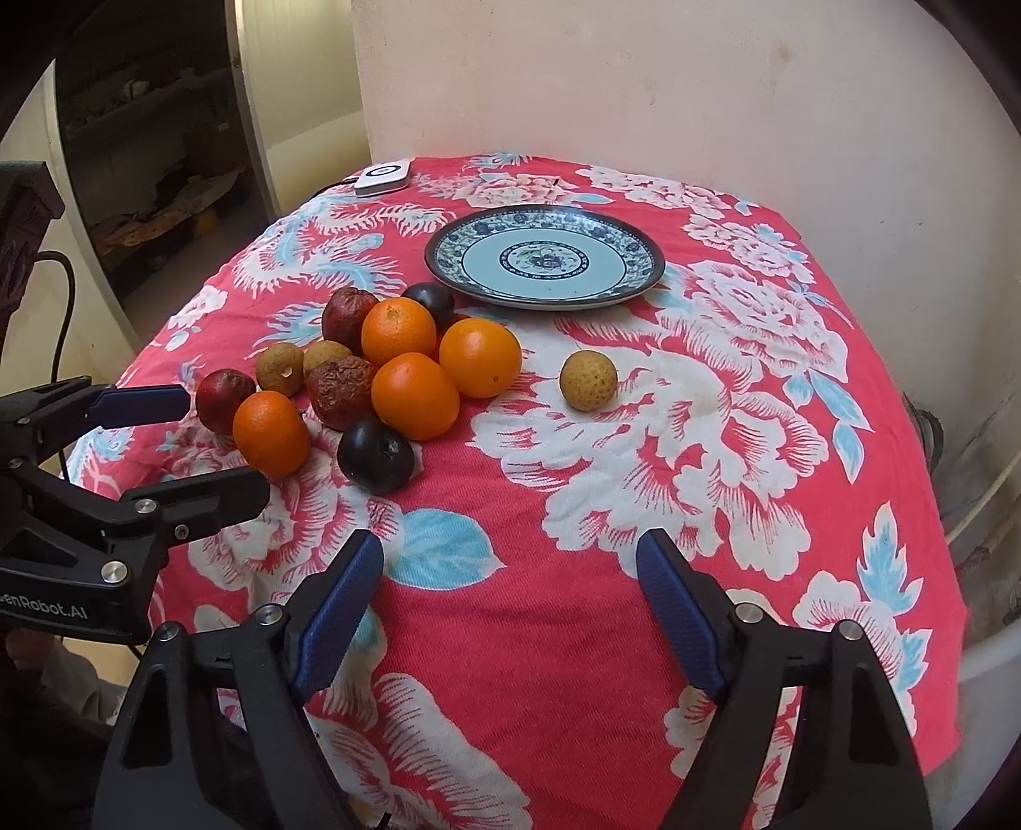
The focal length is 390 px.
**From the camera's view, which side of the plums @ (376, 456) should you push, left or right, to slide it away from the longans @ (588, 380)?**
right

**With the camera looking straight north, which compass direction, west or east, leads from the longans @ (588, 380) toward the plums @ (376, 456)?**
west

